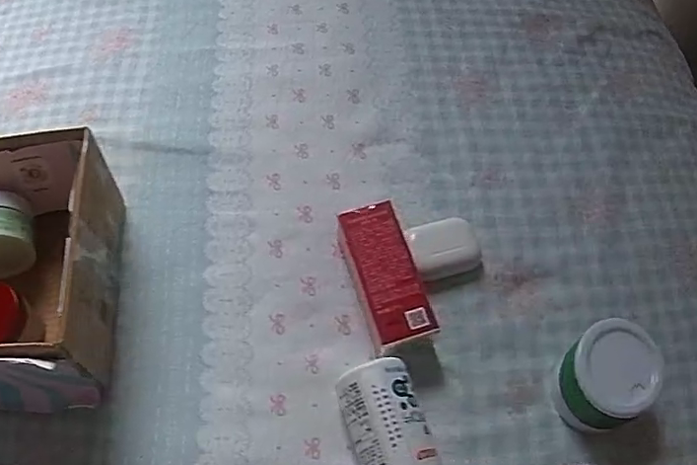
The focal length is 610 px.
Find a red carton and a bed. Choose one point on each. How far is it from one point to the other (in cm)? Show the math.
Red carton: pixel (385, 277), depth: about 41.1 cm
Bed: pixel (191, 100), depth: about 52.6 cm
Offset across the image: about 22.8 cm
Depth offset = 52.6 - 41.1 = 11.5 cm
Distance = sqrt(offset across the image^2 + depth offset^2) = sqrt(22.8^2 + 11.5^2) = 25.5 cm
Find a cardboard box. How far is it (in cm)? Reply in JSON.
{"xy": [89, 283], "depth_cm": 39.1}
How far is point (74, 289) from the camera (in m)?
0.363
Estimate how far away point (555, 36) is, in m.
0.536
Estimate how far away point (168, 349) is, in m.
0.443
